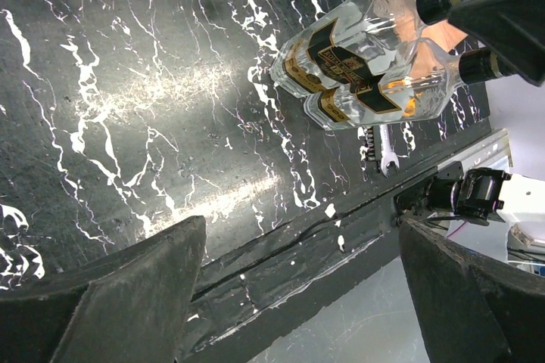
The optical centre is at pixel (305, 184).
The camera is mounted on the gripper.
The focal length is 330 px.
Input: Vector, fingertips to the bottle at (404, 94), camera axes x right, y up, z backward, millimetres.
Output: (102, 109, -182)
